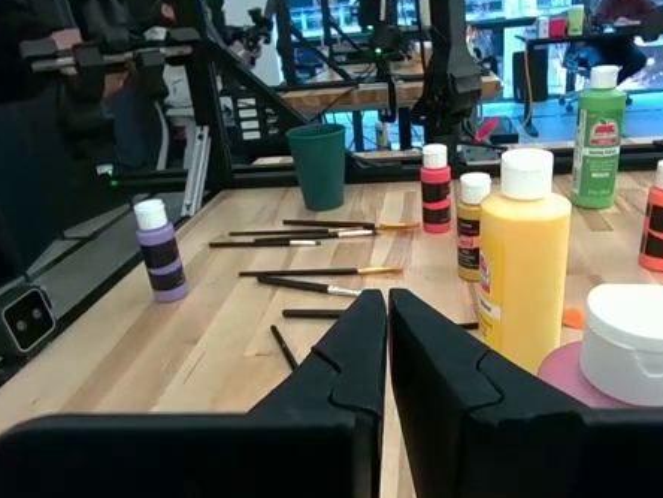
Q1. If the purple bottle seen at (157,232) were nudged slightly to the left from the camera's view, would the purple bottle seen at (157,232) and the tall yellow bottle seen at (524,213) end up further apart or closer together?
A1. further apart

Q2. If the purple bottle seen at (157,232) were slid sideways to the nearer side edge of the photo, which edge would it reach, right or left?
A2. left

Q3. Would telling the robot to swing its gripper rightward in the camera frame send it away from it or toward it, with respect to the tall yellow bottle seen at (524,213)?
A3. toward it

